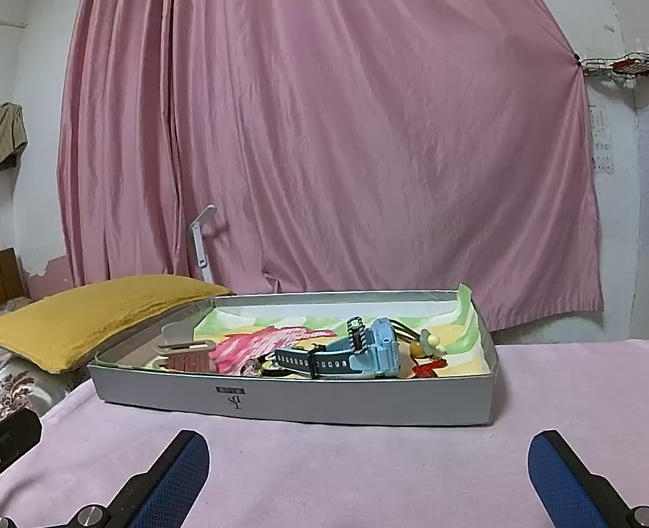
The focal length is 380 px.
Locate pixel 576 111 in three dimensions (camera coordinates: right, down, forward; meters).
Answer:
(0.881, -0.601, 1.090)

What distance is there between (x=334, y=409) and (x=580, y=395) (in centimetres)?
19.1

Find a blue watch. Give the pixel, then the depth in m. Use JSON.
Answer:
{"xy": [362, 356], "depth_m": 0.284}

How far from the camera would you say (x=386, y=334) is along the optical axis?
0.946 ft

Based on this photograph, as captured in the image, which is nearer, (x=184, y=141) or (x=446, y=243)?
(x=446, y=243)

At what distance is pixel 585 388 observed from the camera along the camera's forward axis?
239 mm

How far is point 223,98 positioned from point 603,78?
150.4 cm

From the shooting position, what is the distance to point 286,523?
15.8cm

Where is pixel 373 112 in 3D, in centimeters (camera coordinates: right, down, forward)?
(15.8, -54.2, 127.1)

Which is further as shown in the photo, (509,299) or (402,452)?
(509,299)

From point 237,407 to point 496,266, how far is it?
123.0cm

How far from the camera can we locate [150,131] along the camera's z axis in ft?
4.932

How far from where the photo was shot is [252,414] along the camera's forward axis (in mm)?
255

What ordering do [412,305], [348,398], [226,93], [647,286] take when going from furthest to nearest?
[226,93], [647,286], [412,305], [348,398]

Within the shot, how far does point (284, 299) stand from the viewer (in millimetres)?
506

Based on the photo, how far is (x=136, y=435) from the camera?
246 mm

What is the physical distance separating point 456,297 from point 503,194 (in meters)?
0.945

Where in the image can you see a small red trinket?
[427, 368]

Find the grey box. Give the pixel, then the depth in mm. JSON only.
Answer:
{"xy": [295, 400], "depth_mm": 241}

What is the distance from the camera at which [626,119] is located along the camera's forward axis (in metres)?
1.053

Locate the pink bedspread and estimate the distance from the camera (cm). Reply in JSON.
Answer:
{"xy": [394, 527], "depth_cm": 14.8}
